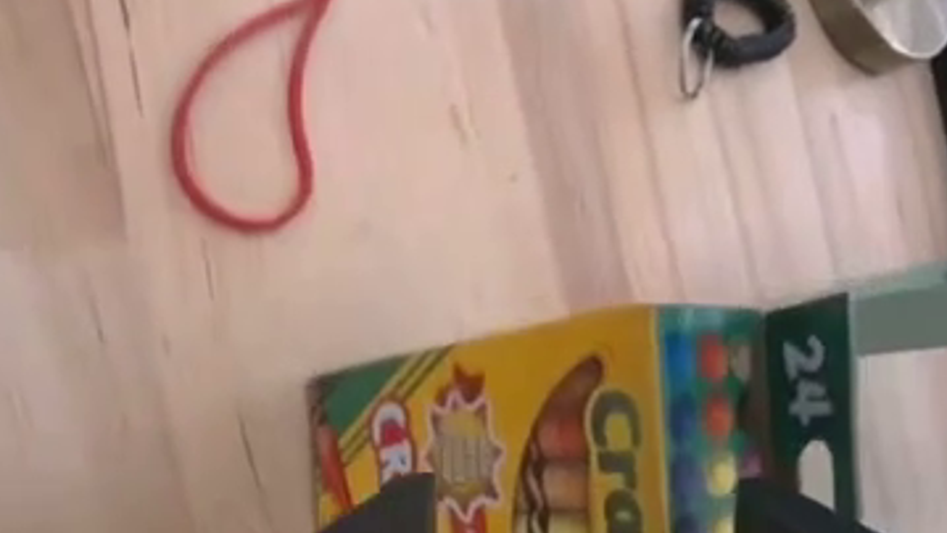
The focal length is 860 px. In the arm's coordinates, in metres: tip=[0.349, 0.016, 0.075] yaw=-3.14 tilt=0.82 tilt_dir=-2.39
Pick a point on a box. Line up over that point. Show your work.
Box: pixel (565, 420)
Going straight down, the gripper lands at: (301, 501)
Offset right in the image ≈ 0.006 m
Offset up in the image ≈ 0.012 m
Image right, in the arm's axes = (cos(yaw), sin(yaw)) = (cos(-3.14), sin(-3.14)) = (-1.000, -0.002)
Image up, in the arm's axes = (-sin(yaw), cos(yaw)) = (0.002, -1.000)
Move = offset right × image right + offset up × image up = 0.006 × (-1.000, -0.002) + 0.012 × (0.002, -1.000) = (-0.006, -0.012) m
New position = tip + move = (0.349, 0.016) + (-0.006, -0.012) = (0.343, 0.004) m
Distance to move = √((-0.006)² + (-0.012)²) = 0.013 m
Lined up already (within 0.02 m)? 0.013 < 0.02, so yes
